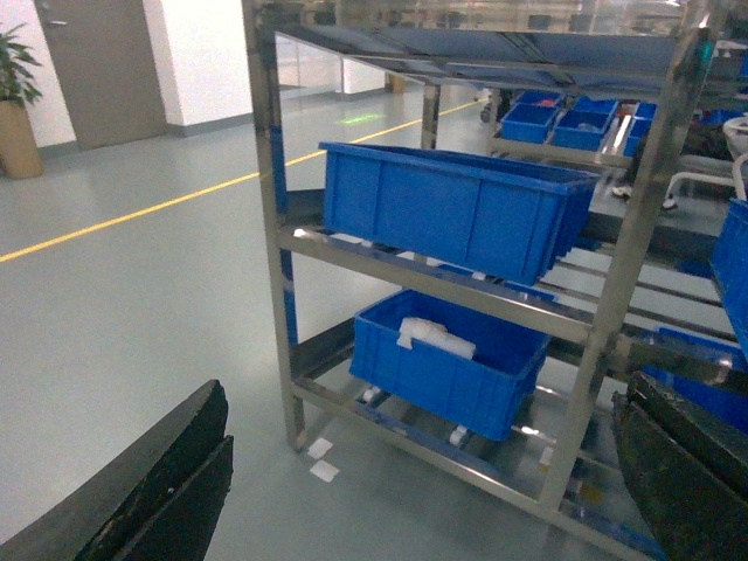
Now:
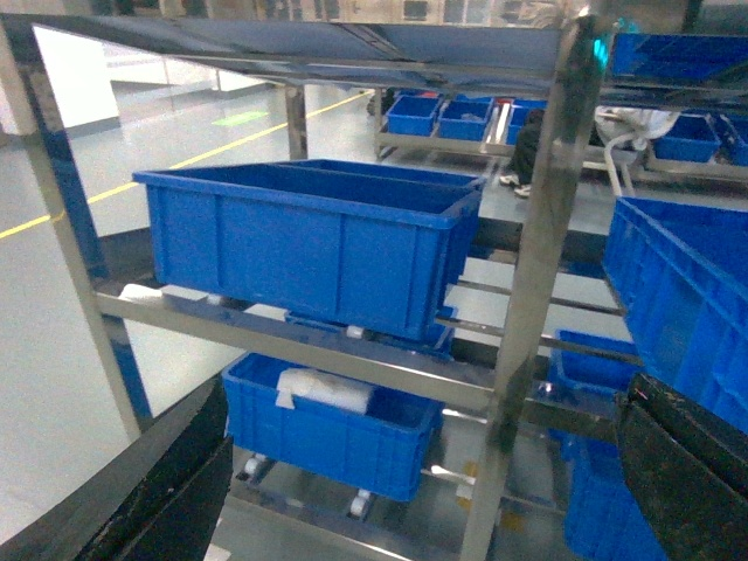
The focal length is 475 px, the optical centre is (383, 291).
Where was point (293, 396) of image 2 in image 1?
[412, 339]
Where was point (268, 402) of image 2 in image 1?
[390, 342]
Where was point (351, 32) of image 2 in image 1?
[508, 38]
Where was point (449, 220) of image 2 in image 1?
[568, 188]
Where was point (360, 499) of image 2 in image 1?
[458, 433]
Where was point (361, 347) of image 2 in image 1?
[483, 286]
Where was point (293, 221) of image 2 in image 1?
[441, 184]
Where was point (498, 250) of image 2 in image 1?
[605, 243]
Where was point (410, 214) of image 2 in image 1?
[537, 181]
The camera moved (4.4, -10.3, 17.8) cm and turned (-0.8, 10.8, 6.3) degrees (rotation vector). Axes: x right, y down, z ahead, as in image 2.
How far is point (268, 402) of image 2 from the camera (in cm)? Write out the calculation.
Same point in image 1: (390, 342)
Lens distortion: small
Without the rotation = (390, 342) rotated by (0.8, -10.8, -6.3) degrees = (305, 340)
Parallax in y = 340 - 402 = -62 px
Pixels from centre = 340 - 291 = 49 px
Depth = (focal length × move down - pixels from centre × move ahead) / parallax = (475 × (-10.3) - 49 × 17.8) / (-62) = (-4892.5 - 872.2) / (-62) = -5764.7 / (-62) = 93.0 cm
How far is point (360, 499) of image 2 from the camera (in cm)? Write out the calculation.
Same point in image 1: (458, 433)
Lens distortion: small
Without the rotation = (458, 433) rotated by (0.8, -10.8, -6.3) degrees = (382, 420)
Parallax in y = 420 - 499 = -79 px
Pixels from centre = 420 - 291 = 129 px
Depth = (focal length × move down - pixels from centre × move ahead) / parallax = (475 × (-10.3) - 129 × 17.8) / (-79) = (-4892.5 - 2296.2) / (-79) = -7188.7 / (-79) = 91.0 cm
